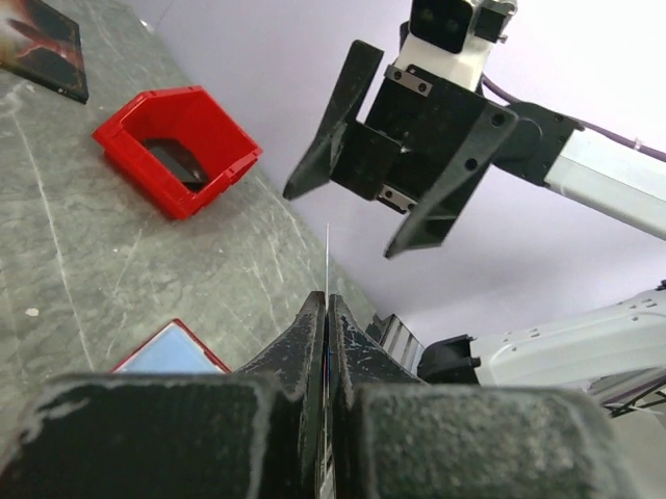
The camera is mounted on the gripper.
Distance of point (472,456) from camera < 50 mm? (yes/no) Yes
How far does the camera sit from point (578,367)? 383 mm
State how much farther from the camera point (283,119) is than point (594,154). 412 mm
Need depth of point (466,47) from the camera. 272 mm
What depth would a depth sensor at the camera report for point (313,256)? 662 mm
